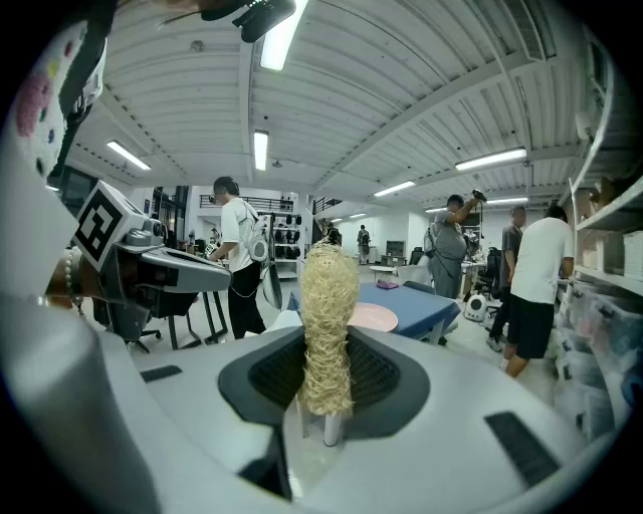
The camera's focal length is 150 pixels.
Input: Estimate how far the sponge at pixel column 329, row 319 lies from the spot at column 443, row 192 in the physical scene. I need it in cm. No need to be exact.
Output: around 516 centimetres
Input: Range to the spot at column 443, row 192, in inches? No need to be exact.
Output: around 140 inches
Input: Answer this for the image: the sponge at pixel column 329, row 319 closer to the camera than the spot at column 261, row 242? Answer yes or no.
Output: yes
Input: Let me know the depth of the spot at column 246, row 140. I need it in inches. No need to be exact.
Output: around 74 inches
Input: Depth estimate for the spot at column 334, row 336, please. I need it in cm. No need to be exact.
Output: around 8 centimetres
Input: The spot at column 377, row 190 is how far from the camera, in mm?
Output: around 4334 millimetres
